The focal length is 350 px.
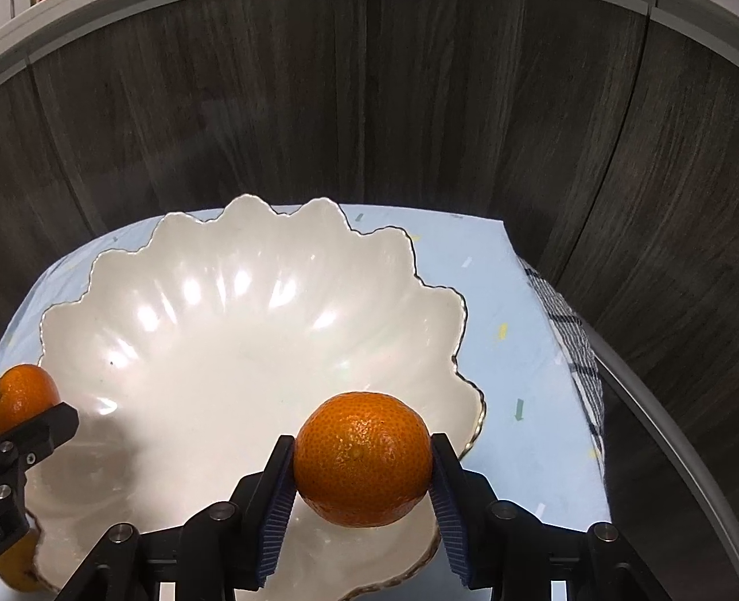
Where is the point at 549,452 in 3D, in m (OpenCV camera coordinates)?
(0.113, 0.090, 0.183)

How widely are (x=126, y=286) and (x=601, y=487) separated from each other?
0.36 m

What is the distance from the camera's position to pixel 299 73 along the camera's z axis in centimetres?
41.7

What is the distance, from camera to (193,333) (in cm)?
23.9

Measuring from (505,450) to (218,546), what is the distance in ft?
0.59

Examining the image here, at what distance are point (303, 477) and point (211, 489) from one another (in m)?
0.11

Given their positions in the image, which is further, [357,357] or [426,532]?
[357,357]

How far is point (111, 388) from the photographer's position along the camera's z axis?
199 mm

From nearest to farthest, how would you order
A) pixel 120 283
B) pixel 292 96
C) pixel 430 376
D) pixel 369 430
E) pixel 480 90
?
pixel 369 430, pixel 430 376, pixel 120 283, pixel 480 90, pixel 292 96

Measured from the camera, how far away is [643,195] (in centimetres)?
21.9

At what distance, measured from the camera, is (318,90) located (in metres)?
0.45

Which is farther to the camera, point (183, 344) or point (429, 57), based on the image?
point (429, 57)

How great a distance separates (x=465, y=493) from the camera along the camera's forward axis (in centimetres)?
7.5

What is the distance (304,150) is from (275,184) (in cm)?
7.0

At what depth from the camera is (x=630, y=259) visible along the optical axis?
0.827ft

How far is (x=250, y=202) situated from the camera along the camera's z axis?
0.816ft

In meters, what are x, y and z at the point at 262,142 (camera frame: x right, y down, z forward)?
(-0.151, -0.233, 0.460)

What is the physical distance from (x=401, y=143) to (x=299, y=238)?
12.25 inches

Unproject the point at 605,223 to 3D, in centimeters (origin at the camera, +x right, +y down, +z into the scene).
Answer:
(21.3, -7.8, 26.4)

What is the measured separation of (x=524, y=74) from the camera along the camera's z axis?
0.867 feet

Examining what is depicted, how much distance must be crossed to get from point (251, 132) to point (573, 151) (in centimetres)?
40.1

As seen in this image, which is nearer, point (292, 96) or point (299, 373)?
point (299, 373)

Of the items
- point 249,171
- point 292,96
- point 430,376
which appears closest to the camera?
point 430,376
